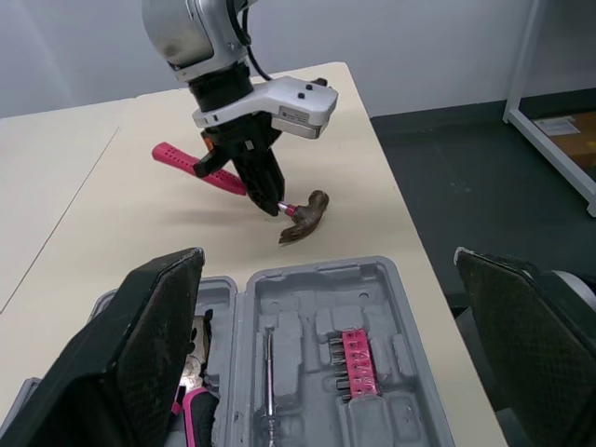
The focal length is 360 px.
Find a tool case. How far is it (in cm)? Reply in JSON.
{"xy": [315, 302], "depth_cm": 28.0}
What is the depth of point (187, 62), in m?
0.262
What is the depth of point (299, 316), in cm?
27.1
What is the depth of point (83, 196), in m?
0.464
